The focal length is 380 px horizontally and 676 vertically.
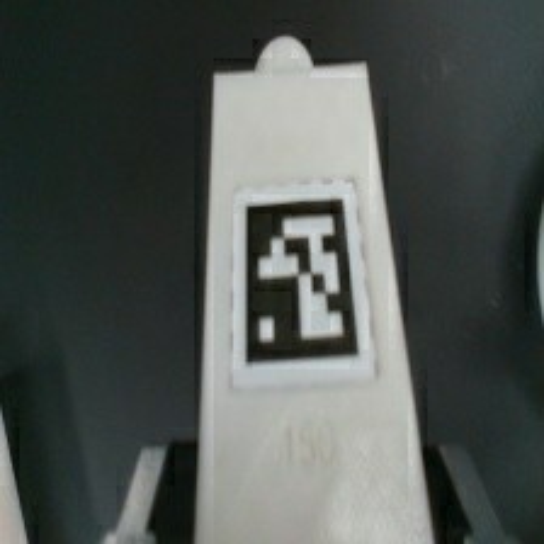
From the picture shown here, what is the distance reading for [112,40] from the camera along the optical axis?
0.20 m

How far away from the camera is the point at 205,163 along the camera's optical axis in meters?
0.19

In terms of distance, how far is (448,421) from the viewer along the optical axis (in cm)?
17.7

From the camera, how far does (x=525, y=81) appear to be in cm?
18.3

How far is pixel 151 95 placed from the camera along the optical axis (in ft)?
0.64

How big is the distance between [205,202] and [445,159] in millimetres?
116

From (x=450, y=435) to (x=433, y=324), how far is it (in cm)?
3.0

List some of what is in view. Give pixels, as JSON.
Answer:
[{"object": "white leg", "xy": [292, 231]}, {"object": "small peg", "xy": [287, 49]}]

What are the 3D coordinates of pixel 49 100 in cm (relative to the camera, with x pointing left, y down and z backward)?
(11.7, -4.8, -19.9)

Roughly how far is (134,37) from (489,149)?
0.18 m

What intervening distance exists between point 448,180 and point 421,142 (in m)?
0.02

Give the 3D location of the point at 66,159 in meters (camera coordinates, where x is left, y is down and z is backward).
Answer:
(0.106, -0.031, -0.196)

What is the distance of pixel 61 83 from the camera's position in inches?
7.82

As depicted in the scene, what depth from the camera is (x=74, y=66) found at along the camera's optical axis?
0.20 metres

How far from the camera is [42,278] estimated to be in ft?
0.64
